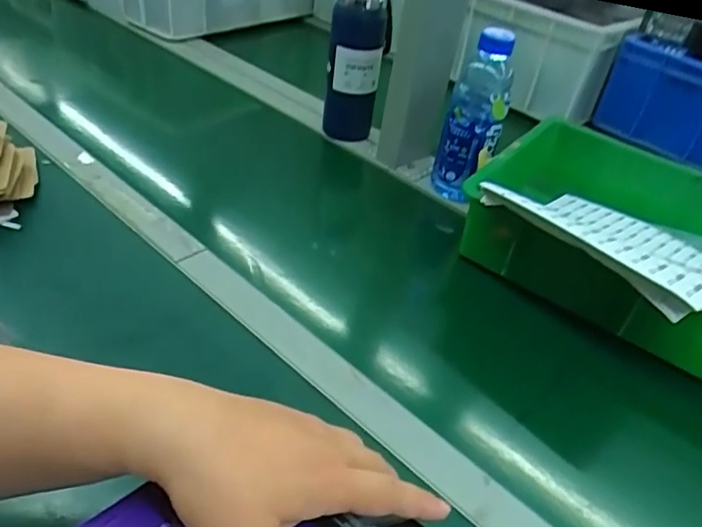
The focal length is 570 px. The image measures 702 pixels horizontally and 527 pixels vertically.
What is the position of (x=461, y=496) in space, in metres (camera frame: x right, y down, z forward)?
(0.084, 0.176, 0.428)

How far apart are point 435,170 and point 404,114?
0.09m

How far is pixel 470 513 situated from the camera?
1.380 feet

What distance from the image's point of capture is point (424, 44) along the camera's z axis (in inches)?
27.37

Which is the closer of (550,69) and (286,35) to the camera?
(550,69)

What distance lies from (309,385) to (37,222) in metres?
0.35

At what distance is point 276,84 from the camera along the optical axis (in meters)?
0.93

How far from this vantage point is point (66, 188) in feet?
2.22

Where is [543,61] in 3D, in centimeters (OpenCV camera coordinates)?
(32.4, -34.0, 95.3)

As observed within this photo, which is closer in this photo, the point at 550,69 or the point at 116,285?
the point at 116,285

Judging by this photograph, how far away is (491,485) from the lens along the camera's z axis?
437 mm

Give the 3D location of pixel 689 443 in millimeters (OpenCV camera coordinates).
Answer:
(363, 193, 608)

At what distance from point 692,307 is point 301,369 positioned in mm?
330

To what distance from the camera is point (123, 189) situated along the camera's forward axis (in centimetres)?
68.2

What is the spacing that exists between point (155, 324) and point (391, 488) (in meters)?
0.36

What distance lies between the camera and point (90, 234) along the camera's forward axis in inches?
24.50

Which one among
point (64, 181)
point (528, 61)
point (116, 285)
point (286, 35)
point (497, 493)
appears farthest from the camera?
point (286, 35)

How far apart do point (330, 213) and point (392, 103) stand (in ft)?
1.11

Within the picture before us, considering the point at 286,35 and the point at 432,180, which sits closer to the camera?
the point at 432,180

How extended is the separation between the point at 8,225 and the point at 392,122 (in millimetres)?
482

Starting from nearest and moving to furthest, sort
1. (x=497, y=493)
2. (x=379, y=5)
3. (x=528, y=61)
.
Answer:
(x=497, y=493)
(x=379, y=5)
(x=528, y=61)

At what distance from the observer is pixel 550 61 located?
96.4 cm

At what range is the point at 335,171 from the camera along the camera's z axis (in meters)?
0.95
